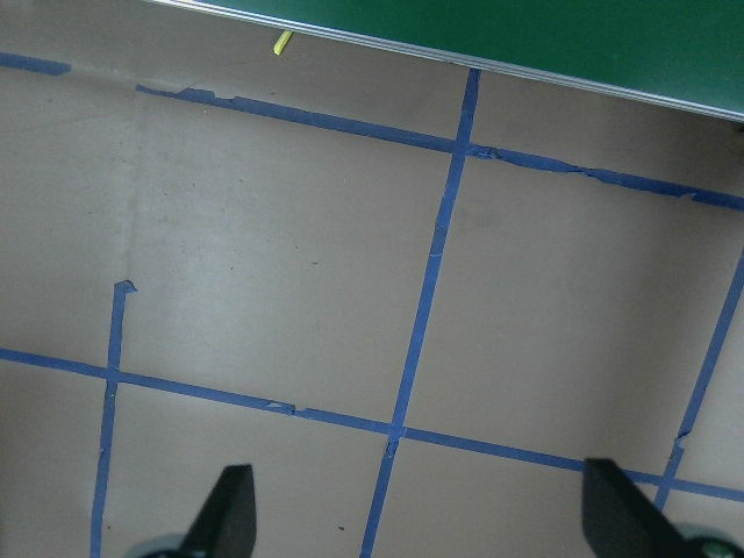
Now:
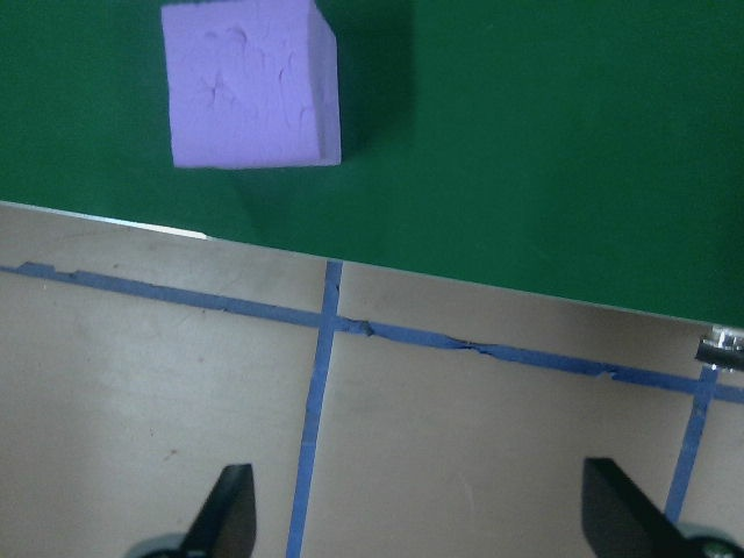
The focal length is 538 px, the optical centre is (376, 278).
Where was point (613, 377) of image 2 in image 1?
[693, 198]
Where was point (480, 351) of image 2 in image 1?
[588, 175]
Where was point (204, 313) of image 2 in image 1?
[351, 137]
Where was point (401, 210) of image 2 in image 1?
[572, 22]
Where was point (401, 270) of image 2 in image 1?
[568, 72]
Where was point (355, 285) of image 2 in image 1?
[487, 114]
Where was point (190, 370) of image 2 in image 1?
[335, 190]
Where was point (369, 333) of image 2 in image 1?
[495, 158]
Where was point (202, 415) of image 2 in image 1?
[343, 231]
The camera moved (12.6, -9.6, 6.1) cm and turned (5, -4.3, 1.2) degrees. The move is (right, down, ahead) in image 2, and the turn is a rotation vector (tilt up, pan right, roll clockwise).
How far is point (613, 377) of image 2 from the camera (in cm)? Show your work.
Match in image 1: (693, 198)
Lens distortion: small
Without the rotation = (693, 198) rotated by (-5, 4.3, -1.2) degrees = (745, 236)
Disparity in y = 236 − 377 = -141 px
Pixels from centre = 236 − 278 = -42 px
Depth = (focal length × move down − pixels from centre × move ahead) / disparity = (538 × (-9.6) − (-42) × 6.1) / (-141) = (-5164.8 − (-256.2)) / (-141) = -4908.6 / (-141) = 34.8 cm
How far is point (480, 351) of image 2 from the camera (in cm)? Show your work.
Match in image 1: (588, 175)
Lens distortion: small
Without the rotation = (588, 175) rotated by (-5, 4.3, -1.2) degrees = (631, 216)
Disparity in x = 631 − 480 = 151 px
Pixels from centre = 631 − 376 = 255 px
Depth = (focal length × move right − pixels from centre × move ahead) / disparity = (538 × 12.6 − 255 × 6.1) / 151 = (6778.8 − 1555.5) / 151 = 5223.3 / 151 = 34.6 cm
